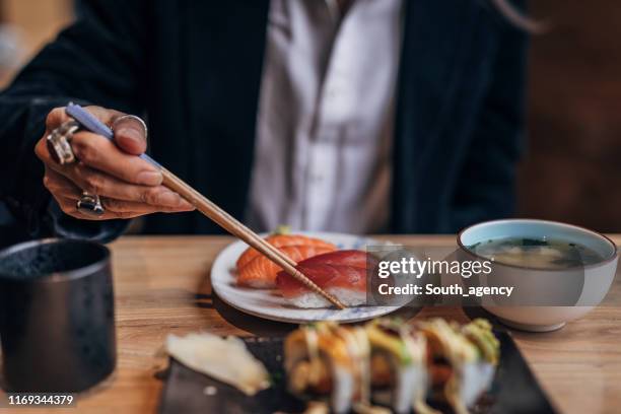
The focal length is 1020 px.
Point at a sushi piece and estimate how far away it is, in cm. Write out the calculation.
Position in the image: (284, 244)
Edges: (239, 256), (334, 245)
Span in the image = √((334 - 239)² + (256 - 245)²) = 96 px
Real span ≈ 7.0 cm
Depth = focal length × real span / span in the image = 1020 × 7.0 / 96 = 74.4 cm
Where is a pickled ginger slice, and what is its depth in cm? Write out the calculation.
Position in the image: (220, 360)
Edges: (166, 338), (269, 381)
Span in the image = √((269 - 166)² + (381 - 338)²) = 112 px
Real span ≈ 6.5 cm
Depth = focal length × real span / span in the image = 1020 × 6.5 / 112 = 59.2 cm
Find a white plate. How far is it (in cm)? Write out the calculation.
Position in the image: (272, 299)
Edges: (211, 283), (396, 307)
Span in the image = √((396 - 211)² + (307 - 283)²) = 187 px
Real span ≈ 12.5 cm
Depth = focal length × real span / span in the image = 1020 × 12.5 / 187 = 68.2 cm
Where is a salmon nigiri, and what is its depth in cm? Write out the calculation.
Position in the image: (270, 269)
Edges: (237, 281), (335, 248)
Span in the image = √((335 - 237)² + (281 - 248)²) = 103 px
Real span ≈ 7.1 cm
Depth = focal length × real span / span in the image = 1020 × 7.1 / 103 = 70.3 cm
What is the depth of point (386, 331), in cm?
58.2
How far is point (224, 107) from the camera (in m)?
0.979
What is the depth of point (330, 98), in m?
0.981
